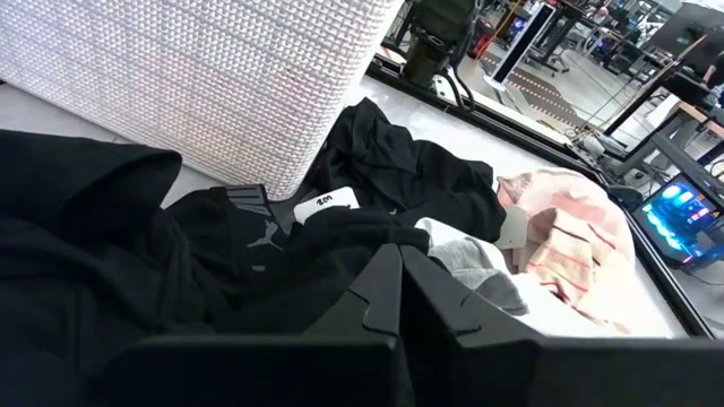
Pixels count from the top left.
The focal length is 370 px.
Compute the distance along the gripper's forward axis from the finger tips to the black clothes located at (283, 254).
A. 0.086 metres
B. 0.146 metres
A

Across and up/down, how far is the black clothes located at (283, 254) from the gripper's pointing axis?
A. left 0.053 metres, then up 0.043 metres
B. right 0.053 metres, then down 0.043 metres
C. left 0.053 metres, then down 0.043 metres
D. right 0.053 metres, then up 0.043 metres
C

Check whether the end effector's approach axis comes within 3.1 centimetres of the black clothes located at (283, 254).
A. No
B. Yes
A

